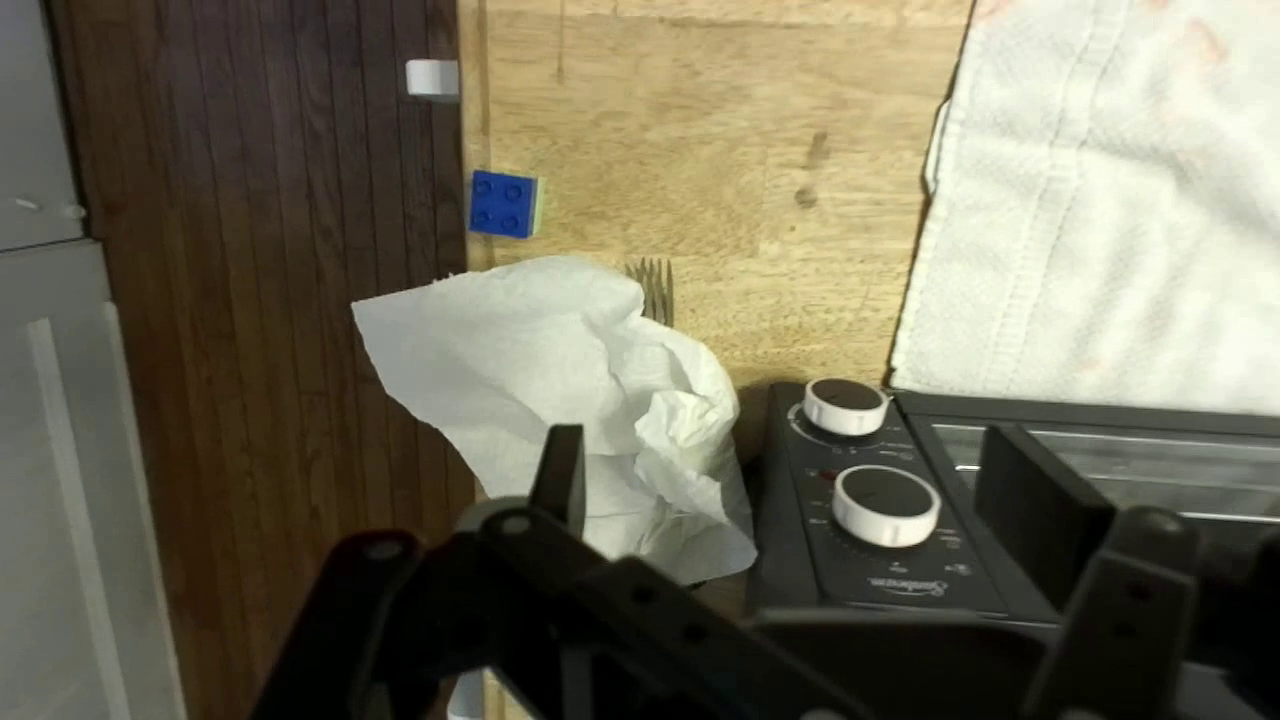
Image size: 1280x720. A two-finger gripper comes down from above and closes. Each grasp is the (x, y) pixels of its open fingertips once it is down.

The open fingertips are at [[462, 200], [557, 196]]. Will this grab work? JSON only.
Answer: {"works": true}

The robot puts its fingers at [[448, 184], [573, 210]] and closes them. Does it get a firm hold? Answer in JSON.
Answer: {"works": true}

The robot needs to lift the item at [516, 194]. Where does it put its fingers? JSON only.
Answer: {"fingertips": [[460, 192], [559, 206]]}

